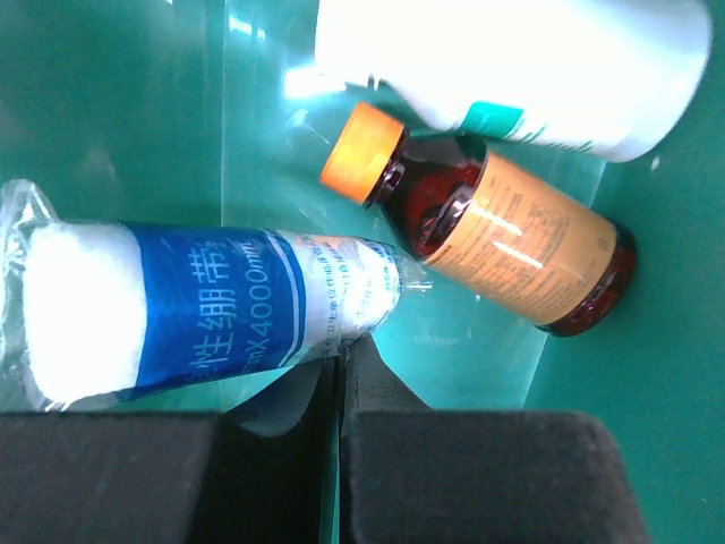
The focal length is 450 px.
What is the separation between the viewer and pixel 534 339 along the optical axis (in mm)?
194

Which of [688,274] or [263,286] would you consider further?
[688,274]

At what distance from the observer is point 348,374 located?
9.8cm

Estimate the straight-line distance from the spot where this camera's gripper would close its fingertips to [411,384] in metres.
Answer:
0.070

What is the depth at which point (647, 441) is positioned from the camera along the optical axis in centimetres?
12.4

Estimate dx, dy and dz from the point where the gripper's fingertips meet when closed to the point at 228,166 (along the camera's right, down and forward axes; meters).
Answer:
(-0.046, -0.061, 0.020)

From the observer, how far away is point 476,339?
194 millimetres

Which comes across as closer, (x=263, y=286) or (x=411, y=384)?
(x=263, y=286)

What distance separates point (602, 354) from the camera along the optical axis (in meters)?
0.151

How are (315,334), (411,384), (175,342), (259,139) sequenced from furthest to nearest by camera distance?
(411,384), (259,139), (315,334), (175,342)

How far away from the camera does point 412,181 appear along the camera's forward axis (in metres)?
0.131

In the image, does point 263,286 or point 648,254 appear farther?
point 648,254

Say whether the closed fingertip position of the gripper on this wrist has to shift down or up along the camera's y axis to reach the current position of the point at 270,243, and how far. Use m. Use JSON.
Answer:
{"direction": "up", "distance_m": 0.026}

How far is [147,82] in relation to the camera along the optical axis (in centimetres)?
11.9

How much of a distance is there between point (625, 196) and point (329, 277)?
0.108 metres

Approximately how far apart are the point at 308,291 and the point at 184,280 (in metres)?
0.027

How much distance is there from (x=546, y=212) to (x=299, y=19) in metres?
0.103

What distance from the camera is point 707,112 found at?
4.45 inches

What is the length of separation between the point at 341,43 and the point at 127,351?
0.093 metres

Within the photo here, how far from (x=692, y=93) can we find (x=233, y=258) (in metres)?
0.122

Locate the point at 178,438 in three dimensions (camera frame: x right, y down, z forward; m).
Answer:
(-0.014, 0.012, 0.032)

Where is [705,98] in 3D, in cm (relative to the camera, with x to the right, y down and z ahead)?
(8.8, -4.7, 11.4)

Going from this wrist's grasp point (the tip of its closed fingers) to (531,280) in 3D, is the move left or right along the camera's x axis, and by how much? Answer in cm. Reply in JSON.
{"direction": "right", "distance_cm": 5.7}

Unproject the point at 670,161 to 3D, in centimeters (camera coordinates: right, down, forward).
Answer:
(8.7, -3.3, 12.6)

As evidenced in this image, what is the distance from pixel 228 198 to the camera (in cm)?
17.4

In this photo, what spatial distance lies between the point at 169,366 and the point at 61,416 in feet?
0.153

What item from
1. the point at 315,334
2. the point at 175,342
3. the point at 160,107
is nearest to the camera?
the point at 175,342
